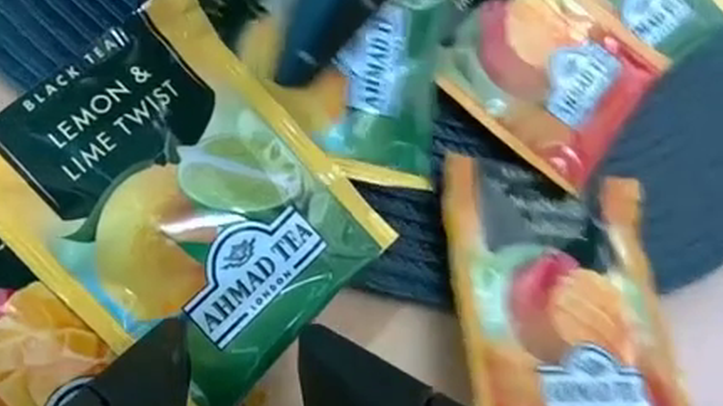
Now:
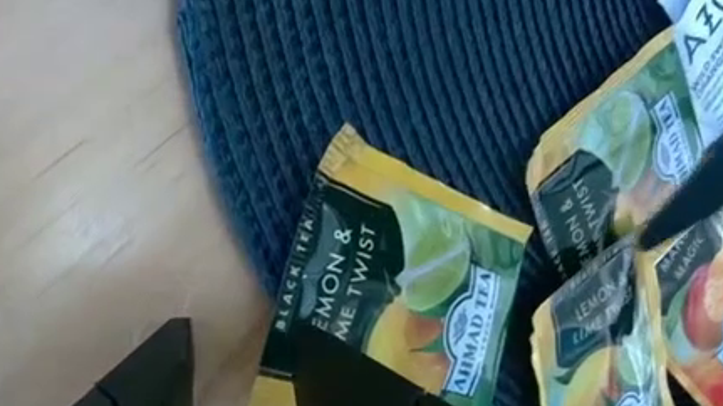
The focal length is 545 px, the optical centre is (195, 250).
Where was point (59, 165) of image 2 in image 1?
out of view
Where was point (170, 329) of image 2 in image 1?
on the gripper
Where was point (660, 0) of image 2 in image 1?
out of view
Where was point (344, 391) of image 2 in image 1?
on the gripper
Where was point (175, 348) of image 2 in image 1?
on the gripper
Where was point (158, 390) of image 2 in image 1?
on the gripper
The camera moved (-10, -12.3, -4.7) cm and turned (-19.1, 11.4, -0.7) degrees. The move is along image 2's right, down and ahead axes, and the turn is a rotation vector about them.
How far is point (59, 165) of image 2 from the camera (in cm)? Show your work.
Same point in image 1: out of view, so can't triangulate
Depth ≈ 9.2 cm
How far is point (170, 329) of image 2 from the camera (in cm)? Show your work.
Same point in image 1: it moves with the camera, so can't triangulate
Depth ≈ 9.9 cm
